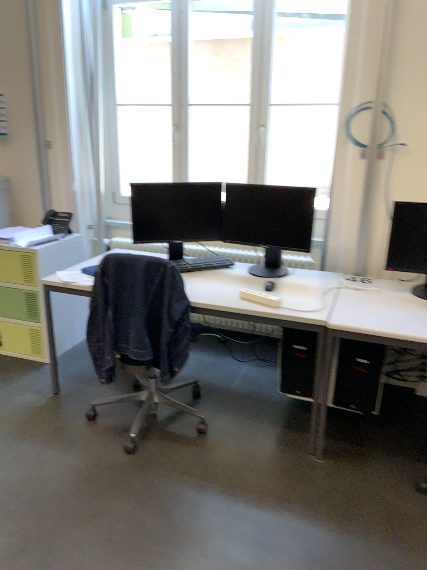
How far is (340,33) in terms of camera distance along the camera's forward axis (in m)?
2.74

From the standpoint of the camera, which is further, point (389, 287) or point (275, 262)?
point (275, 262)

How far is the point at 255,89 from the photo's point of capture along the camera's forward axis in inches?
131

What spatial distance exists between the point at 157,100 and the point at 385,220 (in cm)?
202

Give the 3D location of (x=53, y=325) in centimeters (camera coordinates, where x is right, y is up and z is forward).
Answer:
(-113, -33, 336)

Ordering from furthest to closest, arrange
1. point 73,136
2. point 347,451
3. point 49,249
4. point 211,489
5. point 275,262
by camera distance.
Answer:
point 73,136
point 49,249
point 275,262
point 347,451
point 211,489

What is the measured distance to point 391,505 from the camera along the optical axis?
6.76 ft

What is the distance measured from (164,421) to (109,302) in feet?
2.47

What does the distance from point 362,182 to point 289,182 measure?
0.74 meters

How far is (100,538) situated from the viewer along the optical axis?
1.86 m

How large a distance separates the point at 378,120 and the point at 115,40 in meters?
2.63

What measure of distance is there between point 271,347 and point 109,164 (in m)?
1.95

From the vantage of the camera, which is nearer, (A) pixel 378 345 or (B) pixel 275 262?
(A) pixel 378 345

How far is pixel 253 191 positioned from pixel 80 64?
70.5 inches

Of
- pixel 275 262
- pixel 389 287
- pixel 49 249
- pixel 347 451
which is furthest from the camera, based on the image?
pixel 49 249

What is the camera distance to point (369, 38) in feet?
8.30

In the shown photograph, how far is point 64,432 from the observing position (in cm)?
252

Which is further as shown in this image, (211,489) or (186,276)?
(186,276)

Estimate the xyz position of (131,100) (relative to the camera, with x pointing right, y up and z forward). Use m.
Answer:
(-0.72, 1.58, 4.21)

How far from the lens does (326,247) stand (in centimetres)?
296

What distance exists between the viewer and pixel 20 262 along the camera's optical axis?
3131 mm

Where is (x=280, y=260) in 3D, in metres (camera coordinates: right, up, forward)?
(0.42, 0.11, 2.93)

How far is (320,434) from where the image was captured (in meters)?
2.41
